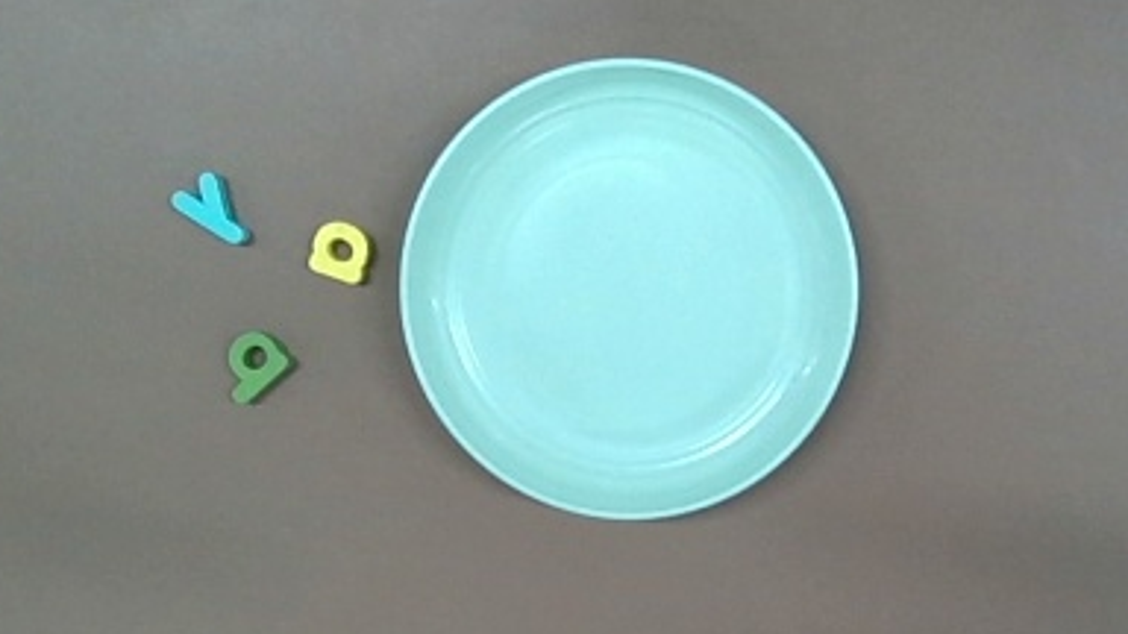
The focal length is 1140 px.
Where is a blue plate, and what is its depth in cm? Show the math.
Location: (633, 256)
Edges: (628, 60), (628, 518)
Size in the image = 518 - 60 = 458 px
Physical size ~ 19.9 cm
Distance from the camera = focal length * physical size / size in the image = 1140 * 19.9 / 458 = 49.5 cm
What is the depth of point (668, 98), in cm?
48.5
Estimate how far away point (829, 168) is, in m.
0.503
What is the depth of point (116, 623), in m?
0.557
